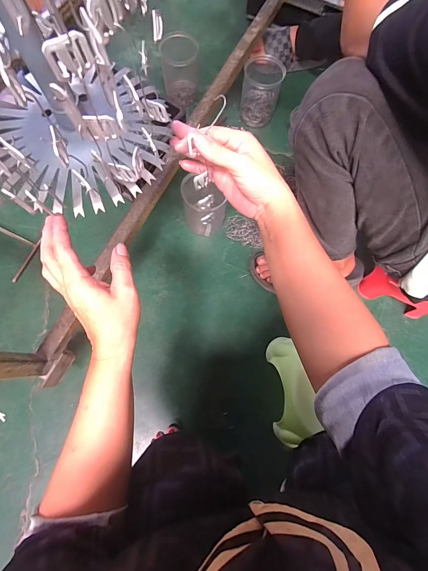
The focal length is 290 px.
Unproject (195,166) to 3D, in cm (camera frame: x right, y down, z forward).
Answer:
(-2.3, -14.8, 36.5)

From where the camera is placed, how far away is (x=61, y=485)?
0.277 m

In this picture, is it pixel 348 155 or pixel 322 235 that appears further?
pixel 322 235

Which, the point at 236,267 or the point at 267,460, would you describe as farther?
the point at 236,267

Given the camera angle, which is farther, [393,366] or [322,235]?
[322,235]

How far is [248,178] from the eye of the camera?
11.93 inches

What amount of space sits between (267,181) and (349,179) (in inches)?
7.13

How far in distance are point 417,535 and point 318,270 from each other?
20.9 cm

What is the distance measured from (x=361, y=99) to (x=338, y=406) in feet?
1.121

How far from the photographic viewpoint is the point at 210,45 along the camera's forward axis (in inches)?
36.58

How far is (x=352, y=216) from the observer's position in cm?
49.0

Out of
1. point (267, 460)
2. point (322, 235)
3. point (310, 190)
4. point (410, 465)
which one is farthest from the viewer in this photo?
point (267, 460)

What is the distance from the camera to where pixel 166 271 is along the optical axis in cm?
74.4

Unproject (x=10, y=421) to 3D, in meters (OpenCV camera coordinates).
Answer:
(-0.441, 0.293, 0.635)

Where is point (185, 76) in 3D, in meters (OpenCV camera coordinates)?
(-0.084, -0.620, 0.871)

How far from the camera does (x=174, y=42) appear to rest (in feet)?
2.494

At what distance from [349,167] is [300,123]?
0.089 meters

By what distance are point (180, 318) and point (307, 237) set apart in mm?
454

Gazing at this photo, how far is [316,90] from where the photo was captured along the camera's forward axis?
372 millimetres

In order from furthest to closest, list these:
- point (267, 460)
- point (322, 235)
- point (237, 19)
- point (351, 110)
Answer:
point (237, 19) → point (267, 460) → point (322, 235) → point (351, 110)

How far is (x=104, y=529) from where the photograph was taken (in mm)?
268

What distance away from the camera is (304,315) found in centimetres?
30.4

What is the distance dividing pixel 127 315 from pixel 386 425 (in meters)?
0.238
